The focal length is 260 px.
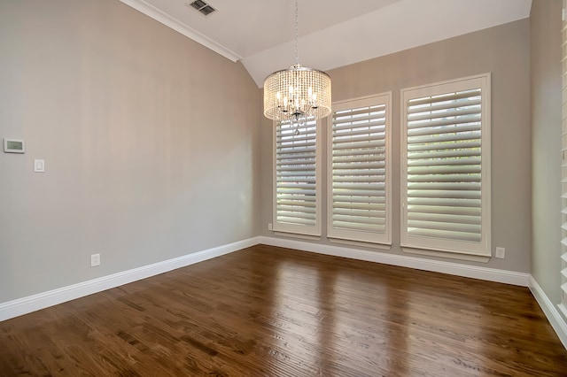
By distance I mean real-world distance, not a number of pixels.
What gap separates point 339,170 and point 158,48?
2.88 meters

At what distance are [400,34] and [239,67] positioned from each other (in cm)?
247

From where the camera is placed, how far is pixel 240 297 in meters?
2.58

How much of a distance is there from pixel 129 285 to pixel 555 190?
4006 millimetres

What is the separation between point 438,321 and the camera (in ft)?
6.93

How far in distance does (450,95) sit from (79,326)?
432 cm

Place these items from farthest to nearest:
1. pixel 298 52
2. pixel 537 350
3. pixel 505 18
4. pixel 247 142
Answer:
pixel 247 142, pixel 298 52, pixel 505 18, pixel 537 350

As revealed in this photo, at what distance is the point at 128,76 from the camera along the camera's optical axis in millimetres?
2967

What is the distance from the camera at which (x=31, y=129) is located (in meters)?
2.30

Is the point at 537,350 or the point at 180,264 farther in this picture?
the point at 180,264

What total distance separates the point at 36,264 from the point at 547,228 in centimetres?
437

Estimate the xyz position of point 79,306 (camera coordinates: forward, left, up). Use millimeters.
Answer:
(2400, 1862, -1079)

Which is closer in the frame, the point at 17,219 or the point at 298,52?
the point at 17,219

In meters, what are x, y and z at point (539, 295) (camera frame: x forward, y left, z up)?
(2.34, -2.28, -0.95)

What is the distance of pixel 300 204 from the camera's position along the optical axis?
432cm

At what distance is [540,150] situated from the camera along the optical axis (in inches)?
92.6

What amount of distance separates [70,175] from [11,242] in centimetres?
70

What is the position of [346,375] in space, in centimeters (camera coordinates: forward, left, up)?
(152, -37, -108)

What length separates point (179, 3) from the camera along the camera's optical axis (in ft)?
9.89

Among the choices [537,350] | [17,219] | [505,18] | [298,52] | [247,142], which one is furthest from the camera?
[247,142]

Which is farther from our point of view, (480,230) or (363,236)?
(363,236)

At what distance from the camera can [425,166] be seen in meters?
3.26

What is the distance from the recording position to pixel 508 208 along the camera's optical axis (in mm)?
2855
